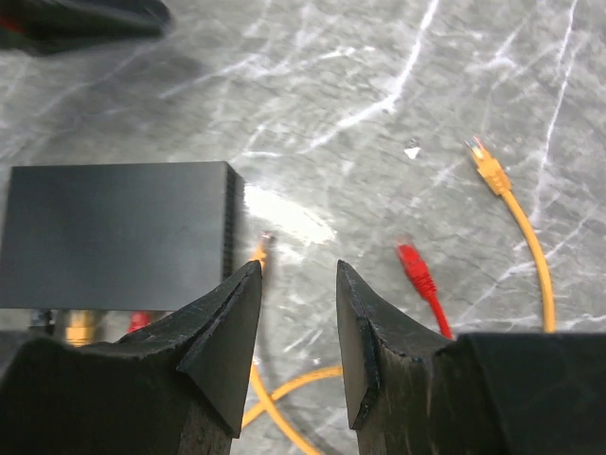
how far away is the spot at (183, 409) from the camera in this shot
~0.065 meters
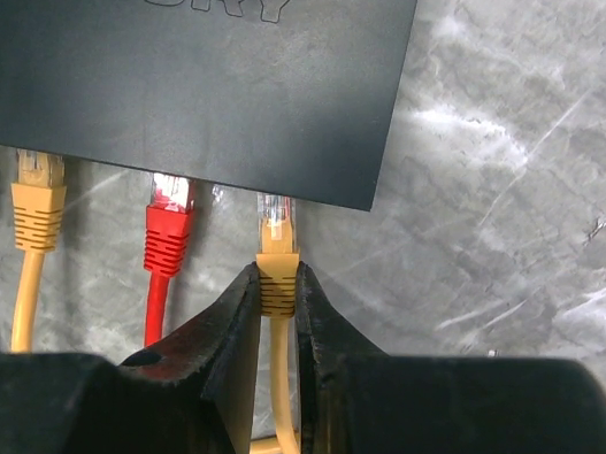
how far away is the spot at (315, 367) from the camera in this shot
~0.072 meters
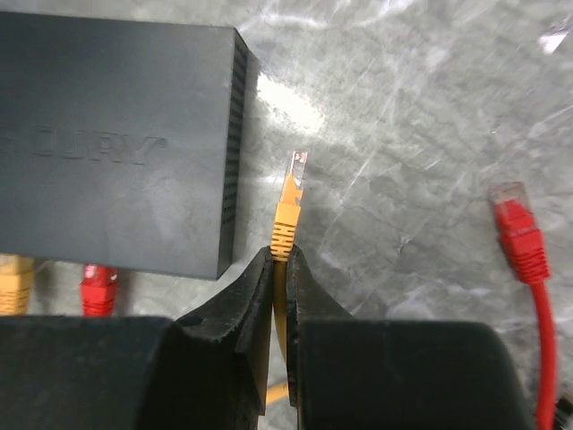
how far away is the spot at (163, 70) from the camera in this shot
~0.135 meters
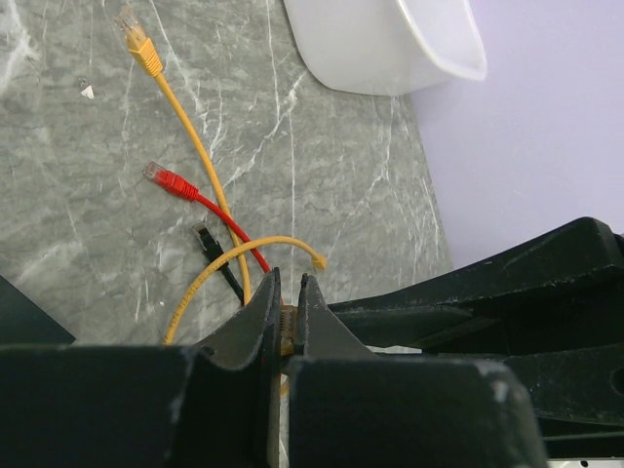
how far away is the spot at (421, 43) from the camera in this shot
~0.378 meters
